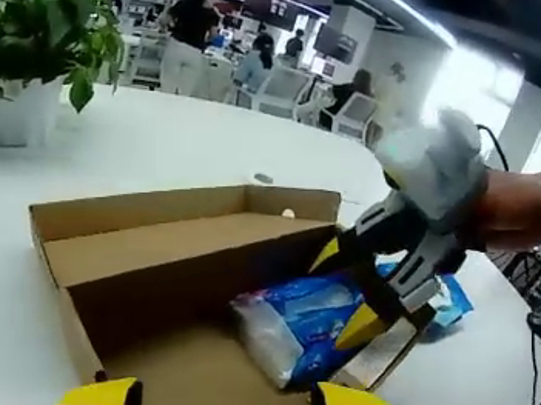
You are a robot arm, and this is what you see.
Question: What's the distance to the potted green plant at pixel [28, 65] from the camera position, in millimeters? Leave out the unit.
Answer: 343

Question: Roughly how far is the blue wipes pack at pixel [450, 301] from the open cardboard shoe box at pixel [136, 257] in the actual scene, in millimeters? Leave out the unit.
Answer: 445

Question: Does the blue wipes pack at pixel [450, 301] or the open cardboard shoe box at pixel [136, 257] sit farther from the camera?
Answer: blue wipes pack

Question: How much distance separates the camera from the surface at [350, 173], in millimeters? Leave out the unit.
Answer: 911

